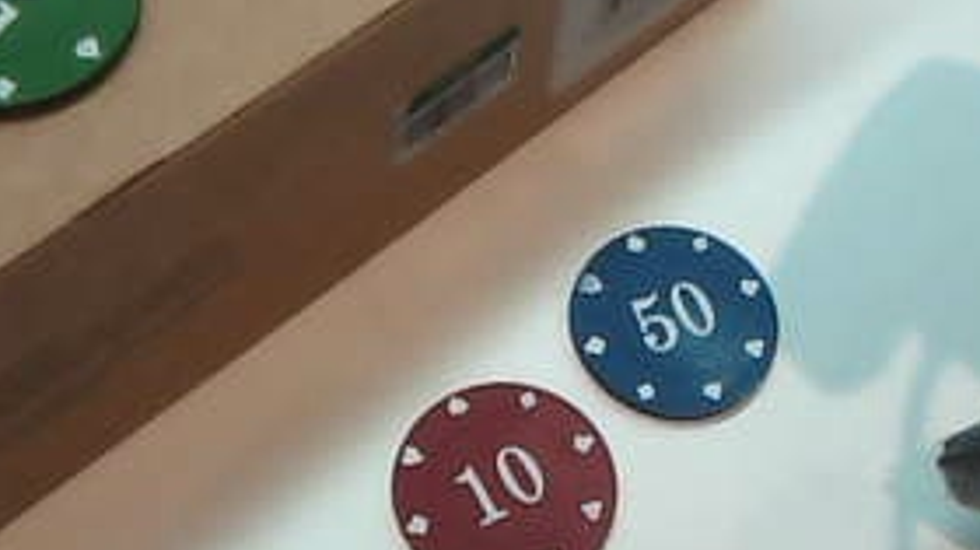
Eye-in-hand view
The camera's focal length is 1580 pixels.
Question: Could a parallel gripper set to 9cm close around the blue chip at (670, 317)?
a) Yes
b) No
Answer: a) Yes

